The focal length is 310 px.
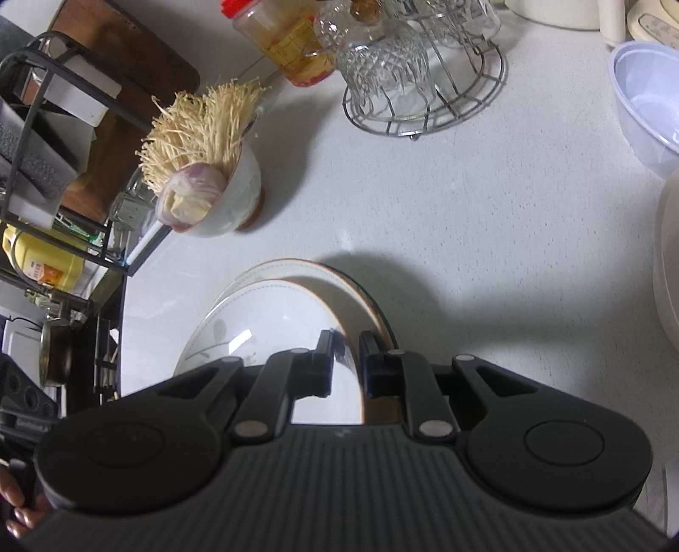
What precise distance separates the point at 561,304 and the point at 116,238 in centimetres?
75.5

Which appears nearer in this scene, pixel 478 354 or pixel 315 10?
pixel 478 354

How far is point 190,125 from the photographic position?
0.275 meters

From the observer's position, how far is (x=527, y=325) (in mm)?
156

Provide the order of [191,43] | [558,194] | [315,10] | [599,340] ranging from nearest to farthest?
1. [599,340]
2. [558,194]
3. [315,10]
4. [191,43]

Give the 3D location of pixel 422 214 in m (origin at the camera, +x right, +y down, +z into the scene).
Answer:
(0.056, -0.033, 0.219)

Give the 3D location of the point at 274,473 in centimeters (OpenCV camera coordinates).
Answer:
(-1.2, 3.7, 4.4)

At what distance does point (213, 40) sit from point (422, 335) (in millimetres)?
476

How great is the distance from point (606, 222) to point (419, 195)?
0.450ft

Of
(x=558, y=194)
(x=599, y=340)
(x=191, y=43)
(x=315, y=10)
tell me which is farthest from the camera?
(x=191, y=43)

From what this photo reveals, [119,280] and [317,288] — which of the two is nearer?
[317,288]

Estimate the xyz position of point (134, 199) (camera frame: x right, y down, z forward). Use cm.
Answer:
(-35.5, -10.3, 44.1)

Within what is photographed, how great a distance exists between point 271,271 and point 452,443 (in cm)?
15.8

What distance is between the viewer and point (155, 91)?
1.080 feet

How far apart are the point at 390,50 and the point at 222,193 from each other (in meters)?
0.176

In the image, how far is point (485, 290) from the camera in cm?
17.7

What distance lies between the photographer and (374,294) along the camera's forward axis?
218mm

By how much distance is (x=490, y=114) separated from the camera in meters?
0.214

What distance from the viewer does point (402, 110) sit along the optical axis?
247 millimetres

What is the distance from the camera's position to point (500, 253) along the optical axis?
0.179 metres

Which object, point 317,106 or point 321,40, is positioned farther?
point 317,106

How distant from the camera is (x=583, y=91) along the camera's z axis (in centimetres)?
17.1

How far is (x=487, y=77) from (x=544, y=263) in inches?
6.92
